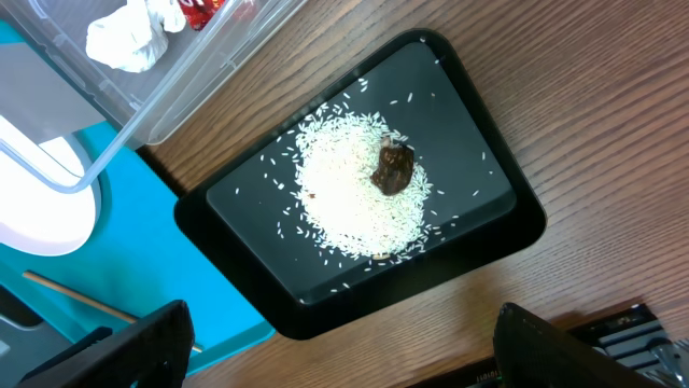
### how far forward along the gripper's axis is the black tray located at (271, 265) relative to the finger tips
Approximately 0.234 meters.

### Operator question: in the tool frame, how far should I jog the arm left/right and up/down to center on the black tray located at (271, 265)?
Aligning the claw with the black tray located at (271, 265) in the tool frame takes 0.076 meters to the left and 0.154 meters down.

